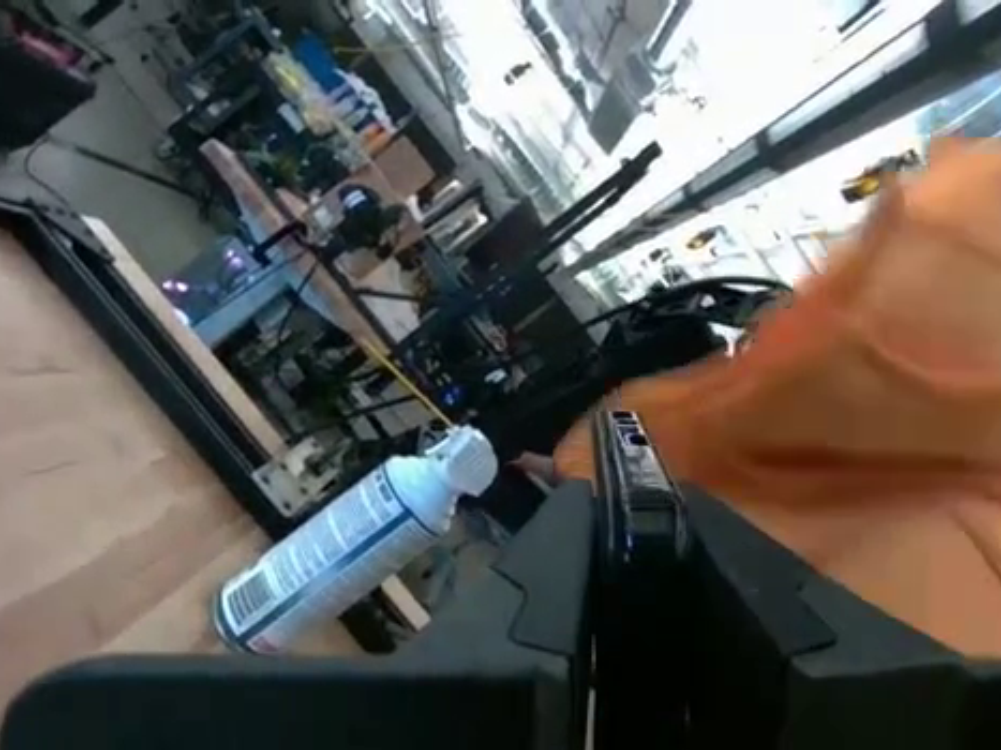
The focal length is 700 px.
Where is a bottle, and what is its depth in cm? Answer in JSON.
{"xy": [389, 515], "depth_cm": 47.0}
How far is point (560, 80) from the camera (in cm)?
486.2
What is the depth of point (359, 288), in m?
2.338
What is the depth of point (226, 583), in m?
0.493
